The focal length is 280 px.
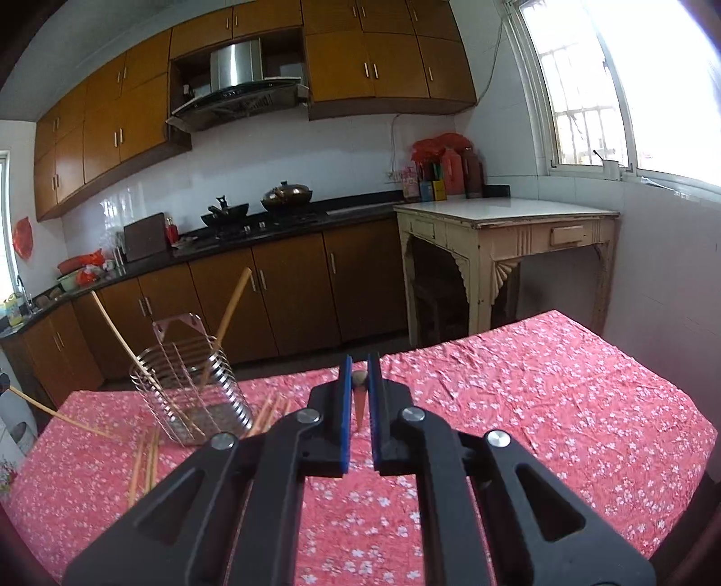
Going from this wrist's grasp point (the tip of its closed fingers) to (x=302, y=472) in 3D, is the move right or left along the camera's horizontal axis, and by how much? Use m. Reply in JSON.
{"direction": "left", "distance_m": 0.017}

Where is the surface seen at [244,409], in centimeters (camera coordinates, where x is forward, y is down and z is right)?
(32.7, 15.4, -15.4)

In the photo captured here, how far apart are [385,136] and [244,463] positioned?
2.05m

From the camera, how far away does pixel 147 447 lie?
278 millimetres

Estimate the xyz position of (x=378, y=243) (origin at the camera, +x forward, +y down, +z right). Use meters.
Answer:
(1.423, -0.265, 0.097)

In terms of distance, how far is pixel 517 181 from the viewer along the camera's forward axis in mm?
1341

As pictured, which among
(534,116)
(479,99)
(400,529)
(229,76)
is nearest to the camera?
(400,529)

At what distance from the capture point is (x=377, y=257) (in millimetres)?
1448

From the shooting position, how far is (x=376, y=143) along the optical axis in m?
1.75

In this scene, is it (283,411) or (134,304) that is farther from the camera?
(134,304)

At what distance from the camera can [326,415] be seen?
82 millimetres

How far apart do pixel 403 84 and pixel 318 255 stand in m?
1.17

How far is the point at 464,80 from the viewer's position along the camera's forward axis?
4.412ft

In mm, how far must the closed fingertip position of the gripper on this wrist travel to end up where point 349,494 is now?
200

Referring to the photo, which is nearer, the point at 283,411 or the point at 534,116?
the point at 283,411

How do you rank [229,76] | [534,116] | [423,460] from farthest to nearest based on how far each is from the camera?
[229,76]
[534,116]
[423,460]

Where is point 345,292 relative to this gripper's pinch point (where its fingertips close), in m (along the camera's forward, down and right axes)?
(1.354, -0.047, -0.074)

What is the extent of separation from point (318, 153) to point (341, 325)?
3.798ft

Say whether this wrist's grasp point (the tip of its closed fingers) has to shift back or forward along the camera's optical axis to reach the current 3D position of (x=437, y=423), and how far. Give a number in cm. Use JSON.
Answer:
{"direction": "back", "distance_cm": 5.6}

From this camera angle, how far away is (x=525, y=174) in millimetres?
1266

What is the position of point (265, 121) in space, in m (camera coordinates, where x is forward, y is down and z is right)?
(1.553, -1.179, -0.642)

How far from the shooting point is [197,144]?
150.0cm

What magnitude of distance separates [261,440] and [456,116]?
7.540 feet

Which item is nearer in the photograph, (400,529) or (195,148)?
(400,529)

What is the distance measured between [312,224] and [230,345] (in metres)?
0.82

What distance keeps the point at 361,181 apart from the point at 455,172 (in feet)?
2.13

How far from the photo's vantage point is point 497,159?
1462 millimetres
